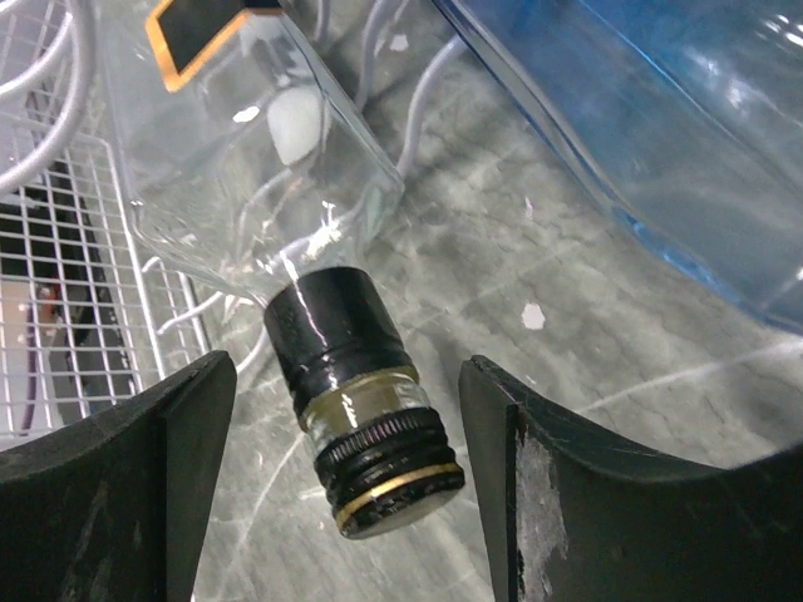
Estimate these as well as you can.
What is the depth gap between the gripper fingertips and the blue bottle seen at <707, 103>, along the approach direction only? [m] 0.030 metres
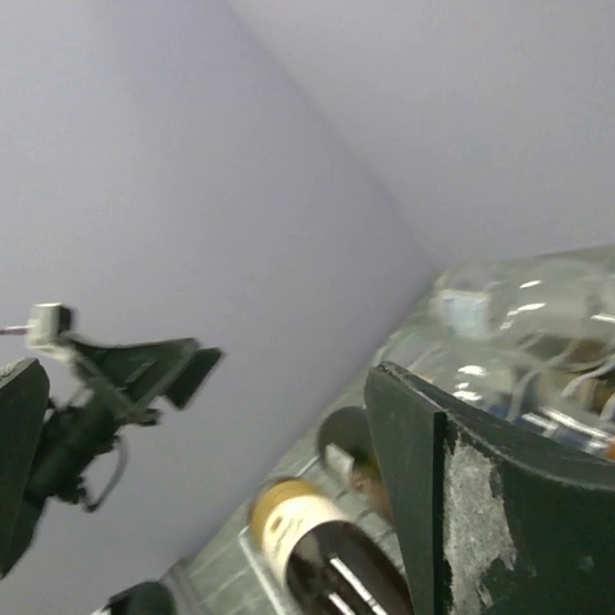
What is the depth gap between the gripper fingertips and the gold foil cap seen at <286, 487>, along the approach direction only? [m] 0.105 metres
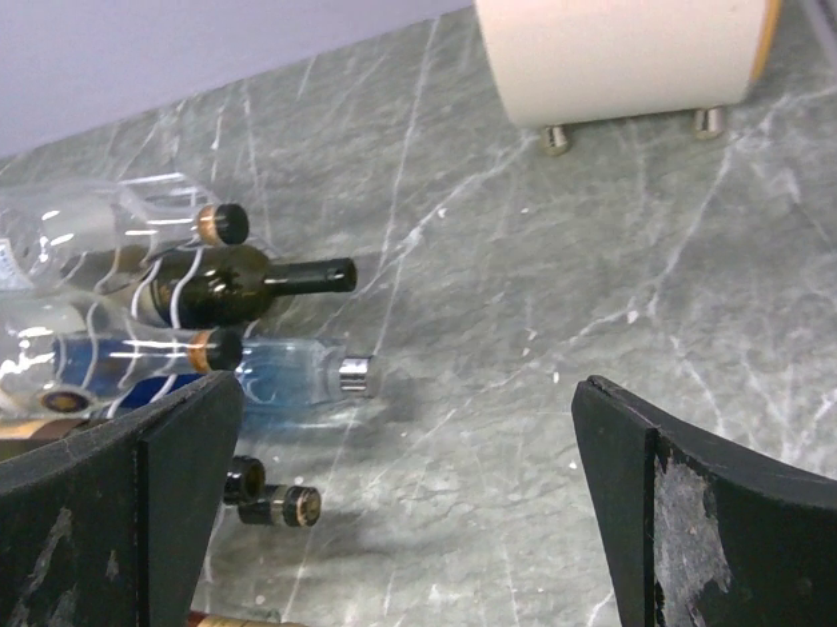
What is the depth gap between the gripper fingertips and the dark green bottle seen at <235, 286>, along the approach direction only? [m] 0.260 metres
